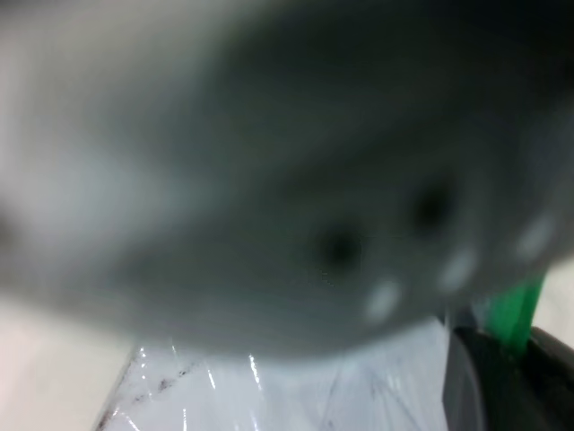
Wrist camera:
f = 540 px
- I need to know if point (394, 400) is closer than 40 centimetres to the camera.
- Yes.
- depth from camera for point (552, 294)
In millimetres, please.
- Maybe 294 millimetres.
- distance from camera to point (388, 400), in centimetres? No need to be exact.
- Close to 28 centimetres.
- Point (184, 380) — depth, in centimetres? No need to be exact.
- Around 28 centimetres.
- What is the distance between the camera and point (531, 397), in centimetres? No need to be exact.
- I'd say 10 centimetres.
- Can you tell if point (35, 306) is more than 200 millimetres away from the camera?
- Yes.
